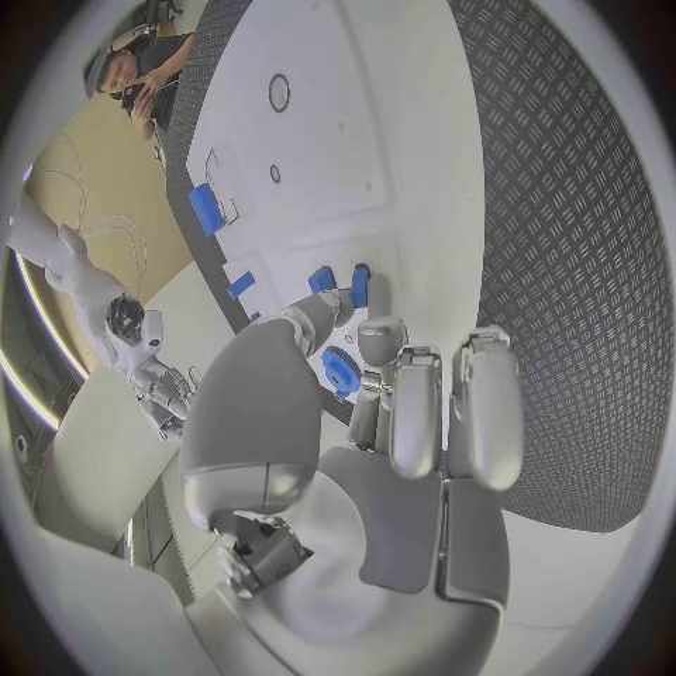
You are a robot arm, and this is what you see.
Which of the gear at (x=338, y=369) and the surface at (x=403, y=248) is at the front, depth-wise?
the surface at (x=403, y=248)

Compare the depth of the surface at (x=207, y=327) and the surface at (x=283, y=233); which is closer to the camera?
the surface at (x=283, y=233)

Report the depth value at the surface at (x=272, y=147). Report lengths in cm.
11.2 centimeters

